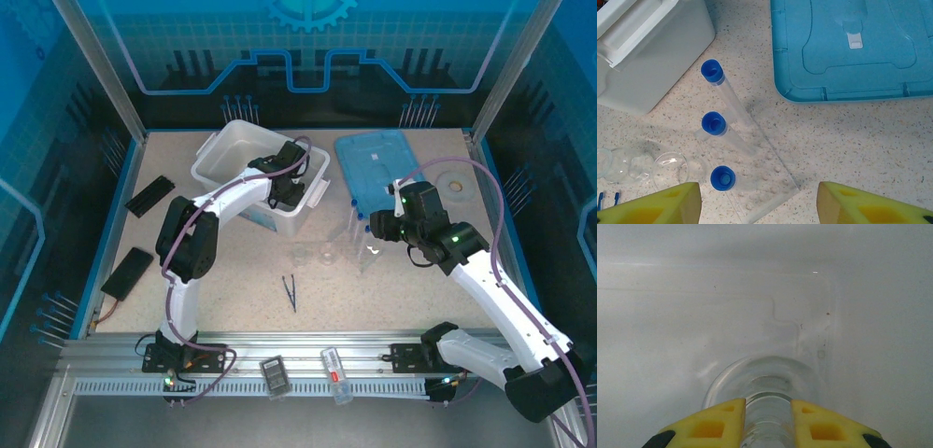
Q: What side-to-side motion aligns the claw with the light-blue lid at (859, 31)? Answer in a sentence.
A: Centering the tool tip on the light-blue lid at (859, 31) calls for a sideways translation of 153mm right.
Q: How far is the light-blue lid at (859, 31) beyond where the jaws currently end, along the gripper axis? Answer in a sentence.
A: The remaining forward travel before the fingers are even with the light-blue lid at (859, 31) is 288mm.
